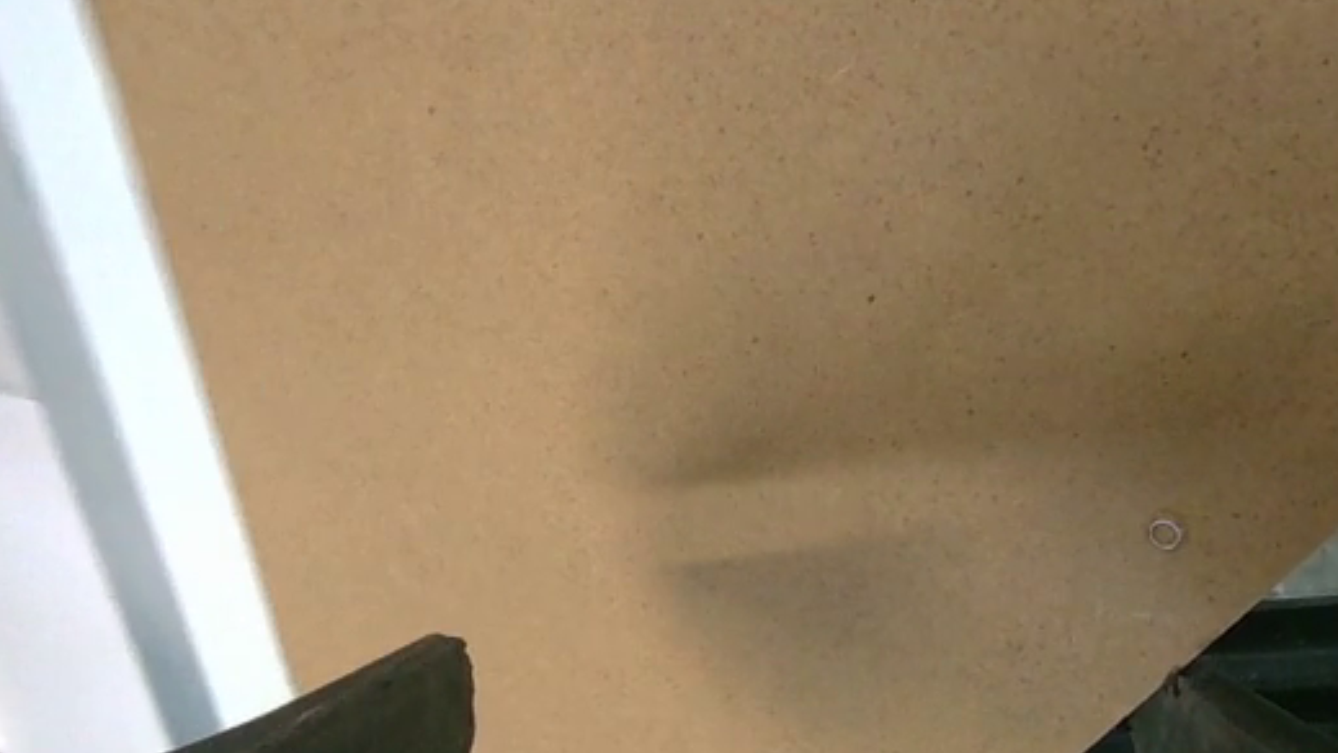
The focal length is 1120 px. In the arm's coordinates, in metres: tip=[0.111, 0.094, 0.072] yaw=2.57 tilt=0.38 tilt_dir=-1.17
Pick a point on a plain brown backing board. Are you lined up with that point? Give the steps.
Plain brown backing board: pixel (790, 256)
Where the gripper would land: (801, 642)
Error right in the image ≈ -0.002 m
Error up in the image ≈ 0.052 m
Image right, in the arm's axes = (cos(yaw), sin(yaw)) = (cos(2.57), sin(2.57)) = (-0.841, 0.541)
Image up, in the arm's axes = (-sin(yaw), cos(yaw)) = (-0.541, -0.841)
Move = error right × image right + error up × image up = -0.002 × (-0.841, 0.541) + 0.052 × (-0.541, -0.841) = (-0.026, -0.045) m
New position = tip + move = (0.111, 0.094) + (-0.026, -0.045) = (0.085, 0.049) m
Distance to move = √((-0.026)² + (-0.045)²) = 0.052 m
Lined up (within 0.02 m)? 0.052 ≥ 0.02, so no
